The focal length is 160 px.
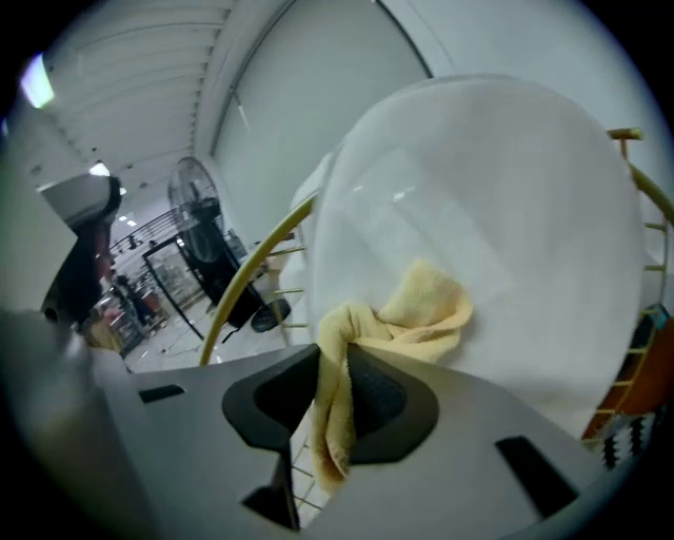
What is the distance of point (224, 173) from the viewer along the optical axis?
237.5cm

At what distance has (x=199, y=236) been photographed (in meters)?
0.967

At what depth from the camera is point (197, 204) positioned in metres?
0.888

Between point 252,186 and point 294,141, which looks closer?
point 294,141

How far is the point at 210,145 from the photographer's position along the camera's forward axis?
2063mm

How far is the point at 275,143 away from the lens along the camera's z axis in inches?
51.67

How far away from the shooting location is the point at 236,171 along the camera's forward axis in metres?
2.072

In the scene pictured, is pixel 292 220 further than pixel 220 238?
No

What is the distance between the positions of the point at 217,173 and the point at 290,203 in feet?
7.879

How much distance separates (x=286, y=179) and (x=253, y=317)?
4.662 feet

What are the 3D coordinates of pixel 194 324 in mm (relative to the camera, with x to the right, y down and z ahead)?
(-2003, 822, 1711)

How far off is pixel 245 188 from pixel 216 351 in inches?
88.59

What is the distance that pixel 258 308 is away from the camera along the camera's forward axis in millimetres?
1535

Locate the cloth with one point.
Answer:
(421, 311)

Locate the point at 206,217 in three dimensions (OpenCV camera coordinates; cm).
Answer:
(-95.2, -35.1, 94.7)

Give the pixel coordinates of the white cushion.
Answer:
(495, 210)

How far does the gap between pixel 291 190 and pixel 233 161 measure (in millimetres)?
1489

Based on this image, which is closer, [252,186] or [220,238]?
[220,238]

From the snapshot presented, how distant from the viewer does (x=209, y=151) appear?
2235 millimetres
